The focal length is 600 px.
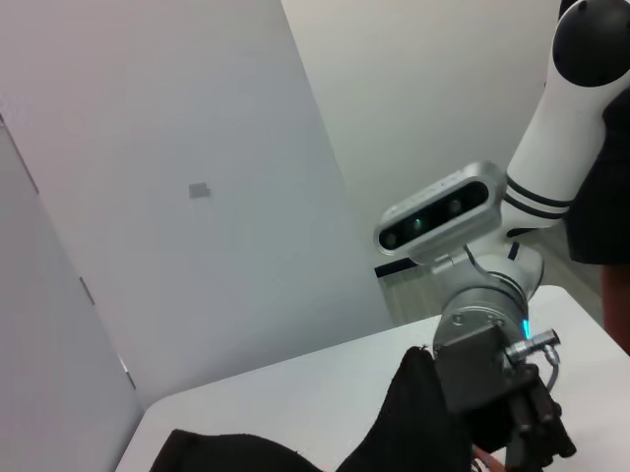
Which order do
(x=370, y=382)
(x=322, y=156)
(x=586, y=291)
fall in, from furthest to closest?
1. (x=586, y=291)
2. (x=322, y=156)
3. (x=370, y=382)

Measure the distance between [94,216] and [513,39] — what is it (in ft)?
6.045

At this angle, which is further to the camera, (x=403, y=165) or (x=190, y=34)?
(x=403, y=165)

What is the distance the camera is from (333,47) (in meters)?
2.139

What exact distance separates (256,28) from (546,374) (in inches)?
22.33

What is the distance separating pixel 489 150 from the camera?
7.527 feet

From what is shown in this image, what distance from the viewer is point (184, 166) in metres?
0.848

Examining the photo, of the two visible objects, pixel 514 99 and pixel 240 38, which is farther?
pixel 514 99

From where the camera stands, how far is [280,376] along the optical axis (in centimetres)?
86.8

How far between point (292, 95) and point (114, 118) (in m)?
0.246

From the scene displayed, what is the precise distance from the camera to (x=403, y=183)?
229.2 centimetres

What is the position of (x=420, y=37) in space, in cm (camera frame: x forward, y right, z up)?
(216.0, 40.1, 72.1)

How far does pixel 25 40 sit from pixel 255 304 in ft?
1.563

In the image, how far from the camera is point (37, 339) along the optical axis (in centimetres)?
72.0

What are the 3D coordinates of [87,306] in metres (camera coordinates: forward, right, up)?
(0.863, -0.316, -0.097)

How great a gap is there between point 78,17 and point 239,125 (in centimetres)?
24.6

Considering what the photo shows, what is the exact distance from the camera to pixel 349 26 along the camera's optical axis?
2128 millimetres

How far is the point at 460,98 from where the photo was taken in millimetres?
2240

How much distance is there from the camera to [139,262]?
876 millimetres

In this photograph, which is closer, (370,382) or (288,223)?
(370,382)

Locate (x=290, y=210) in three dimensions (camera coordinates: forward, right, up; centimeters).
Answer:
(88.2, -2.6, 4.1)

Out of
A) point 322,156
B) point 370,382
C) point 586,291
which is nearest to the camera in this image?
point 370,382

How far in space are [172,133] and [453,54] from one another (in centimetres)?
161.7
